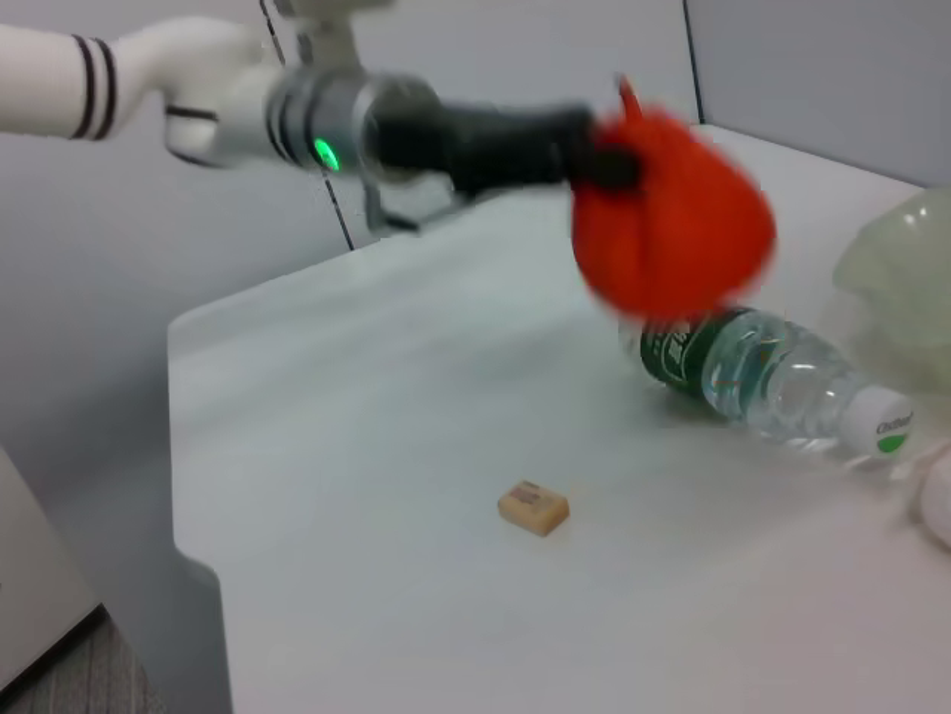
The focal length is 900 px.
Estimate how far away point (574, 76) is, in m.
0.923
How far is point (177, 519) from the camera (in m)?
0.567
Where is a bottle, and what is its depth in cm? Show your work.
Pixel: (774, 378)
Opposite edges: (745, 423), (791, 323)
Apparent size = sqrt((791 - 745)**2 + (423 - 323)**2) = 110 px
Real size ~ 5.7 cm
Depth = focal length * real size / apparent size = 900 * 5.7 / 110 = 46.6 cm
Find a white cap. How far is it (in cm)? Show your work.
Pixel: (880, 415)
Opposite edges: (864, 453), (888, 390)
Apparent size = sqrt((888 - 864)**2 + (453 - 390)**2) = 67 px
Real size ~ 3.1 cm
Depth = focal length * real size / apparent size = 900 * 3.1 / 67 = 41.6 cm
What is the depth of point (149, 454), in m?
0.949
